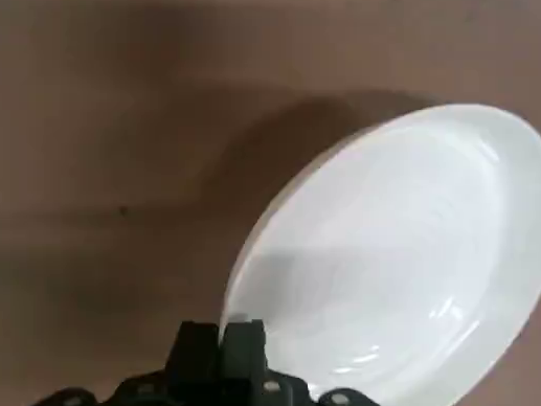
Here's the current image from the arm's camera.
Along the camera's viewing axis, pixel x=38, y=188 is 19.8 cm out.
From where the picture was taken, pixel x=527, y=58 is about 22.8 cm away.
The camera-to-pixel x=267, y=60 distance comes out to 19.5 cm.
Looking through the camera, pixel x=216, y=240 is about 23.6 cm away.
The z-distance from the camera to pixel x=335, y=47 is 20.0 cm.
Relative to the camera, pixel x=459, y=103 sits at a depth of 23.1 cm.
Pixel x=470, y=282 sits 21.1 cm from the camera.
